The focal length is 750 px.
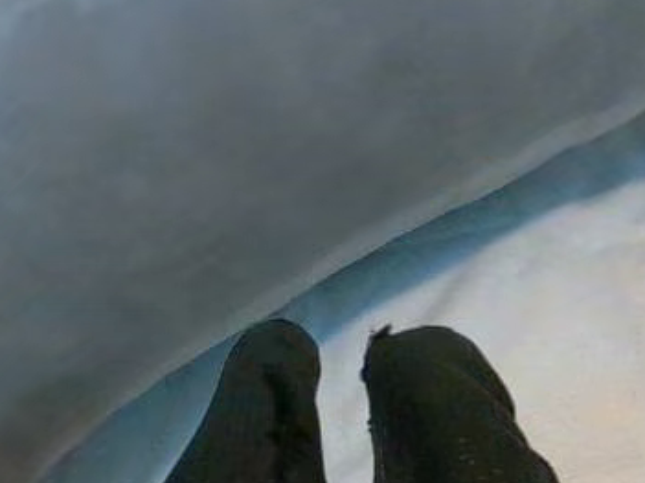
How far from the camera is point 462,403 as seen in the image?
0.243 feet

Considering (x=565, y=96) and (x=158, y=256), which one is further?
(x=565, y=96)

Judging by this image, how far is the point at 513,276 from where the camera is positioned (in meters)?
0.306

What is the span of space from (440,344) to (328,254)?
162 millimetres

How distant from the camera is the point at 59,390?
20.7 cm

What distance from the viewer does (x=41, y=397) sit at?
0.204 m

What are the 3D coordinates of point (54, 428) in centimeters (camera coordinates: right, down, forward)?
(-7.8, 5.4, 21.0)

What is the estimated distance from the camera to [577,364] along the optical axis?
27.1cm

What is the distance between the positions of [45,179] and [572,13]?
0.181 metres

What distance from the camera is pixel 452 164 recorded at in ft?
0.833

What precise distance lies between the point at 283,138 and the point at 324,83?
2.2 cm

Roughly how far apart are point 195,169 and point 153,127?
17 millimetres

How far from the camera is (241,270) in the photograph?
232 mm

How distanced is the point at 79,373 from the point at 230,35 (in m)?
0.109

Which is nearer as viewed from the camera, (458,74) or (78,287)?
(78,287)

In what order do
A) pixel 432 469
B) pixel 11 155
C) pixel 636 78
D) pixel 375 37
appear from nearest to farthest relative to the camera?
pixel 432 469, pixel 11 155, pixel 375 37, pixel 636 78

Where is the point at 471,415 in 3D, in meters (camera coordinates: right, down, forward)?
(0.014, 0.017, 0.072)

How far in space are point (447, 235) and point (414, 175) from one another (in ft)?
0.269

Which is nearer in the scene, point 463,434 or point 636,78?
point 463,434

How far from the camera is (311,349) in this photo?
0.310 ft

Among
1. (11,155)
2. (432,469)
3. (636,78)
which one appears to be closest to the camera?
(432,469)

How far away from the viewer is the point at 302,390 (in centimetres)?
8.3

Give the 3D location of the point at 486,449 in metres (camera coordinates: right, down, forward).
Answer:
(0.015, 0.019, 0.068)
